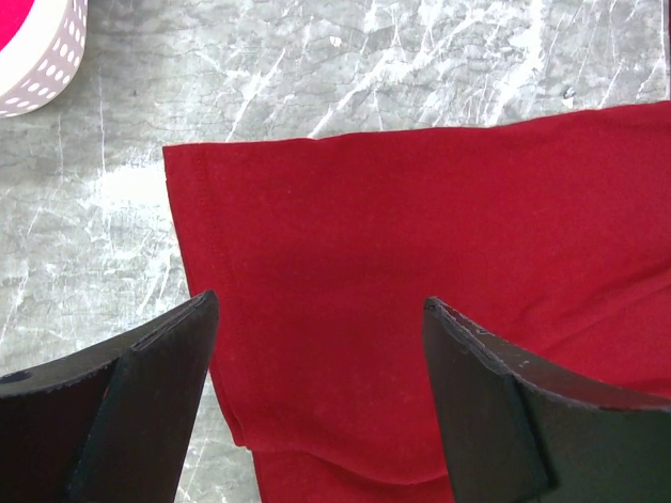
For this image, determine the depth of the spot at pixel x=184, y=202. 25 centimetres.
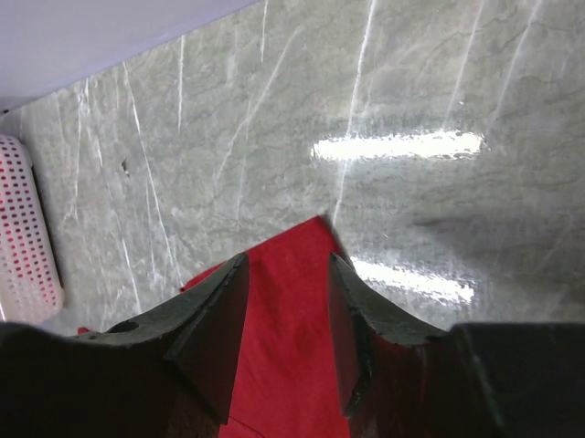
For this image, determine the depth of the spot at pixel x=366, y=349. 6 centimetres.
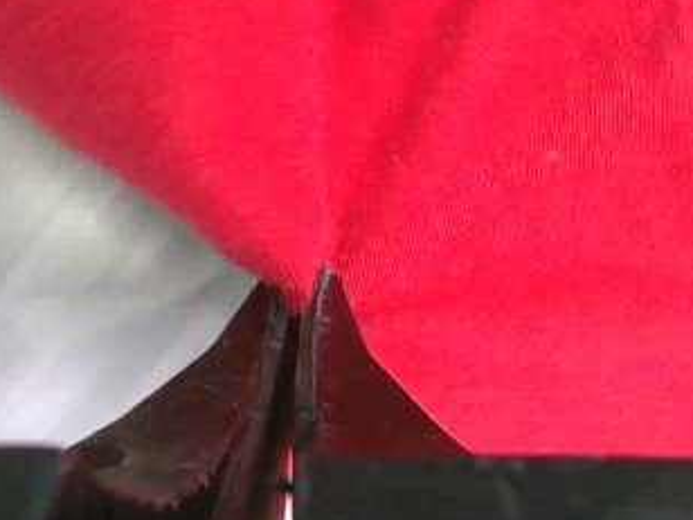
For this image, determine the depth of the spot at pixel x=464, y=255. 17 centimetres.
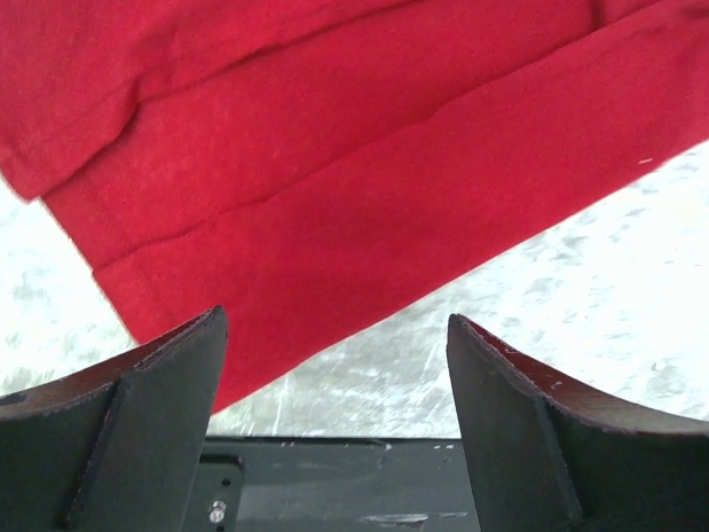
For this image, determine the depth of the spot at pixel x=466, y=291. 32 centimetres.
